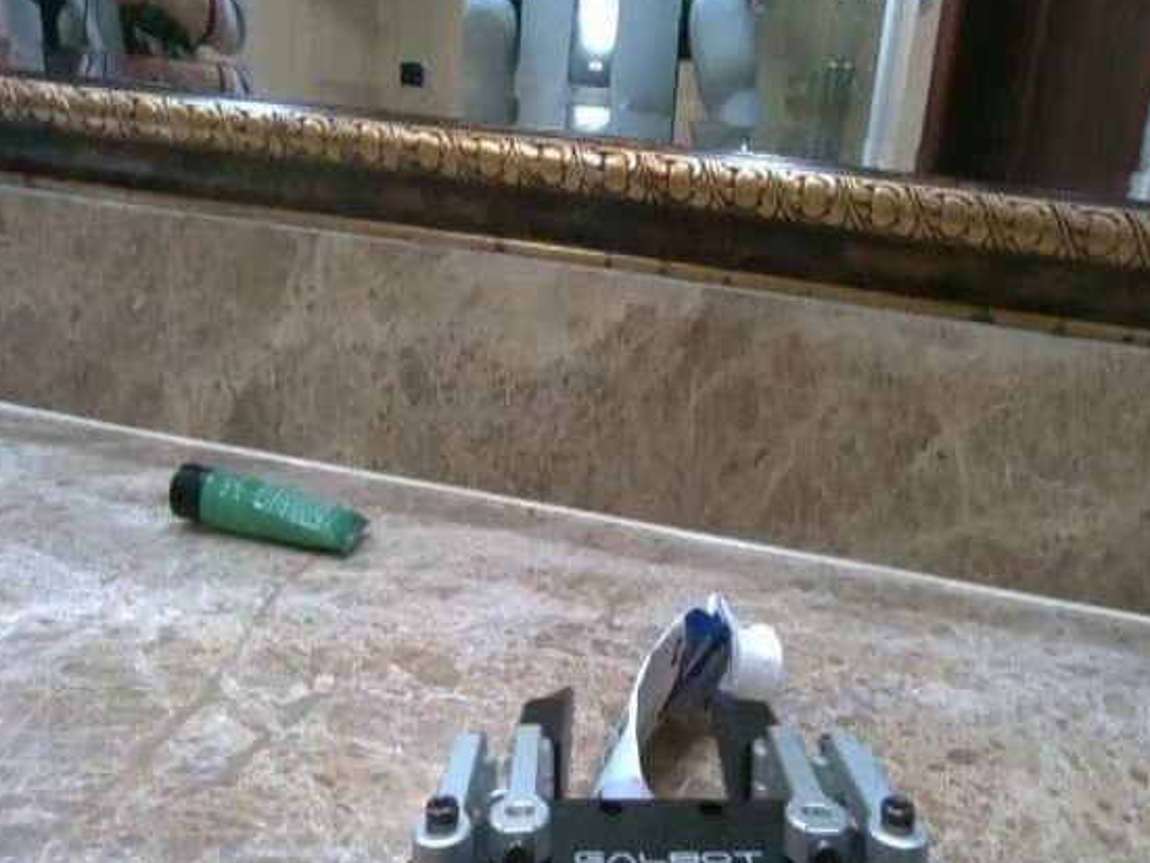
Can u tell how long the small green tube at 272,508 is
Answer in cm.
10.4cm
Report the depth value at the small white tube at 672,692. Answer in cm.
27.4cm
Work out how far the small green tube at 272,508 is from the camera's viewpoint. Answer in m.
0.367m
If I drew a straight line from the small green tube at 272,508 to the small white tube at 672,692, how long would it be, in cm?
23.3cm
